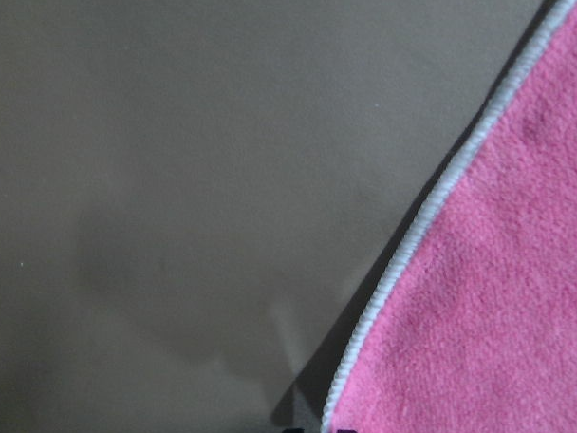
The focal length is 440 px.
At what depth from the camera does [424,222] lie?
159 millimetres

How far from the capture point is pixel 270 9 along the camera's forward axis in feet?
0.51

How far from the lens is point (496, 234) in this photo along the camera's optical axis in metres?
0.16

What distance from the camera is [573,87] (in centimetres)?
15.2

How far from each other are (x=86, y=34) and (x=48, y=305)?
0.10 metres

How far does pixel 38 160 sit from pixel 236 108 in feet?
0.25

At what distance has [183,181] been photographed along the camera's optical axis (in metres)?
0.16

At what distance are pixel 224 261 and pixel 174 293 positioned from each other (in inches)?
0.90

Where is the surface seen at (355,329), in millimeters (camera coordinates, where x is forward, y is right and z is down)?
(159, 24, 41)

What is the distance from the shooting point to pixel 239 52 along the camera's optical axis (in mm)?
157

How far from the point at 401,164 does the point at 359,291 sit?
0.163 ft

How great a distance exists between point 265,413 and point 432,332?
0.07 metres

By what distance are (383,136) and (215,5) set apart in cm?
7.5

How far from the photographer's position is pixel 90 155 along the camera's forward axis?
16.1 centimetres

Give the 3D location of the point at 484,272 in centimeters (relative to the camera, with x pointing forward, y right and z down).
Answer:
(15.9, 7.1, 2.0)

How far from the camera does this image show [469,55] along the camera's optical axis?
15.6 centimetres

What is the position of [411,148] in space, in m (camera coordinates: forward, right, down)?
(0.160, 0.044, -0.025)

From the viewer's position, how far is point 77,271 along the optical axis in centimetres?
16.6
